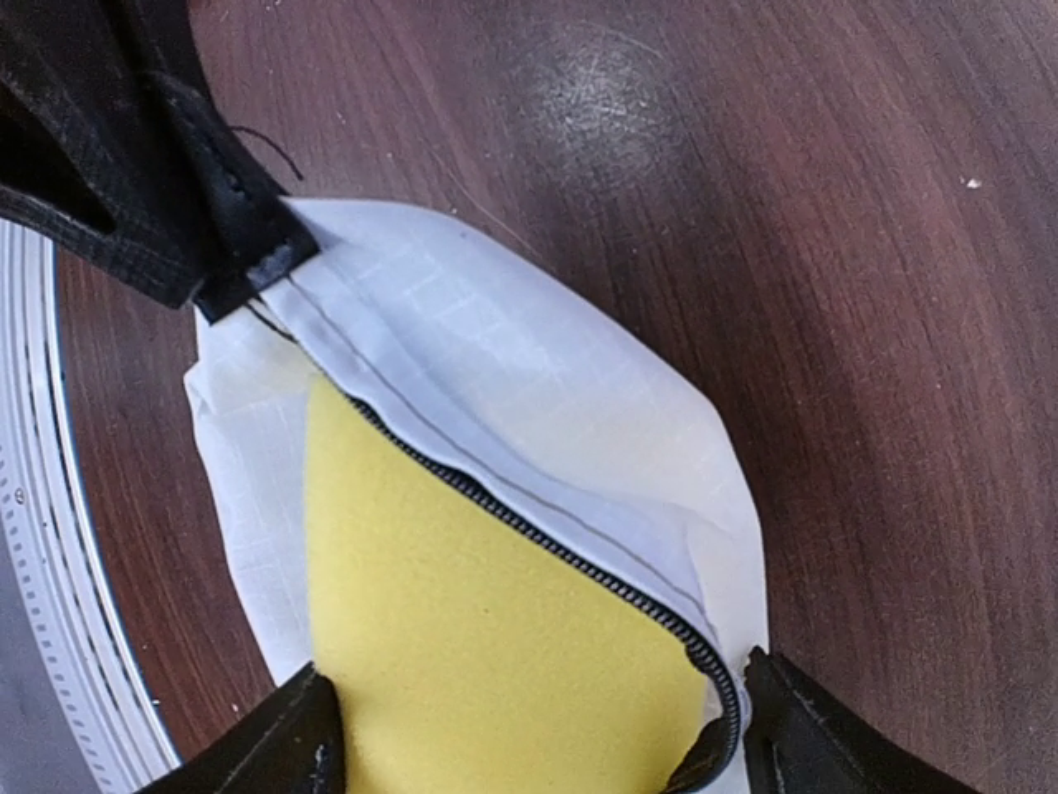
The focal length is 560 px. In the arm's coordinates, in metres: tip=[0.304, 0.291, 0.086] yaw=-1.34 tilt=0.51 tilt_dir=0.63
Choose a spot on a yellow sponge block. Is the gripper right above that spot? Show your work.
Yellow sponge block: pixel (486, 669)
Where the gripper would land: (546, 694)
Offset right in the image ≈ -0.006 m
Offset up in the image ≈ 0.011 m
Image right, in the arm's axes = (cos(yaw), sin(yaw)) = (cos(-1.34), sin(-1.34)) = (0.229, -0.973)
Image up, in the arm's axes = (-sin(yaw), cos(yaw)) = (0.973, 0.229)
Move = offset right · image right + offset up · image up = -0.006 · (0.229, -0.973) + 0.011 · (0.973, 0.229) = (0.009, 0.008) m
Target = tip + move = (0.304, 0.291) + (0.009, 0.008) = (0.313, 0.299) m
Length of the move = √(0.009² + 0.008²) = 0.012 m
Lined up (within 0.02 m)? 0.012 < 0.02, so yes
